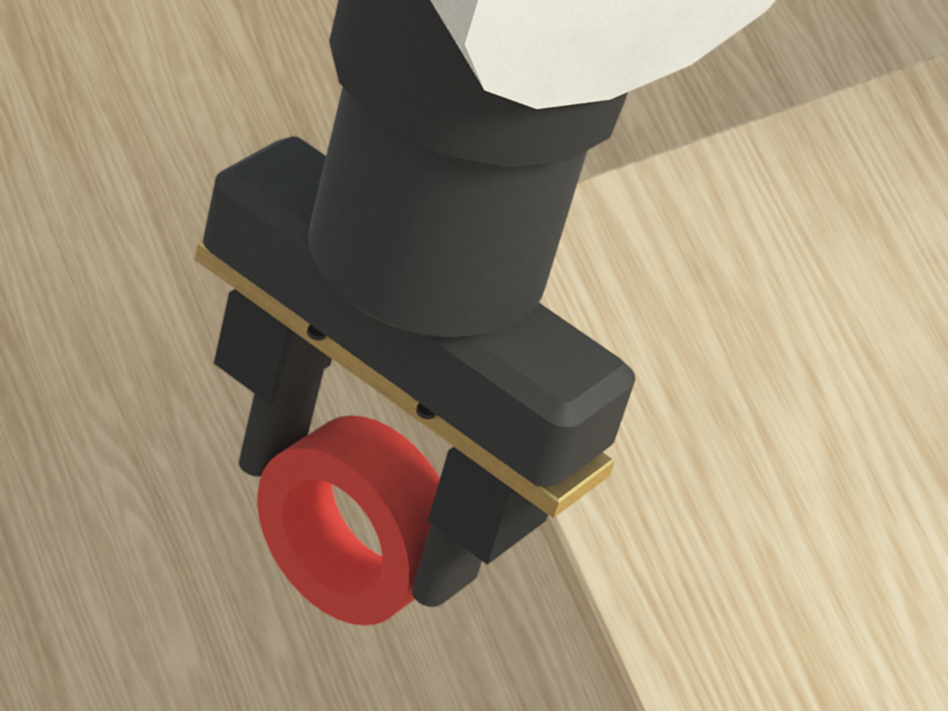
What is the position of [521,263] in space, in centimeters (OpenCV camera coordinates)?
(1.1, -2.0, 66.1)

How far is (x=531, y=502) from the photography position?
0.684m

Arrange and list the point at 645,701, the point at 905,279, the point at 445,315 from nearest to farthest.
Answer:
the point at 445,315 → the point at 645,701 → the point at 905,279

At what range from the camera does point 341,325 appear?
693 mm

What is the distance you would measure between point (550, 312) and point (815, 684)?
0.368 meters

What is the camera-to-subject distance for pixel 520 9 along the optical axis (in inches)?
22.80

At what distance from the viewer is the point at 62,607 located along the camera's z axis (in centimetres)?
190.6

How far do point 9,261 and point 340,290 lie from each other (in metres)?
1.389

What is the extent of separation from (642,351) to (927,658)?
0.499 ft

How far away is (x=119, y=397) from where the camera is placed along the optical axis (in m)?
1.978

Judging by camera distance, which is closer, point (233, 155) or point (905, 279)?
point (905, 279)

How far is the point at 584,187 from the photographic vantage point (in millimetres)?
1114

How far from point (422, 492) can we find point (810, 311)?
38.9 cm

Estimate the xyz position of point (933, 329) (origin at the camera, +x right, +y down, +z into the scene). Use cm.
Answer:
(16.6, -0.9, 108.4)

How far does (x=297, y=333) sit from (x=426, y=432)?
125.3 cm

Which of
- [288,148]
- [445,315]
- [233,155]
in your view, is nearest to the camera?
[445,315]

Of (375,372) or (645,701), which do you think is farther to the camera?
(645,701)

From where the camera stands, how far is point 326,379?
1.982 meters

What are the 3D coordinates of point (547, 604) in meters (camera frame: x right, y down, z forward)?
(0.047, 0.158, 1.903)

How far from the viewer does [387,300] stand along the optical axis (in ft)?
2.174

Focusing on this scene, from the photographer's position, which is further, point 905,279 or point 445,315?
point 905,279

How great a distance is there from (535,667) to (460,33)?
4.359 feet

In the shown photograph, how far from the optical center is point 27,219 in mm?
2044
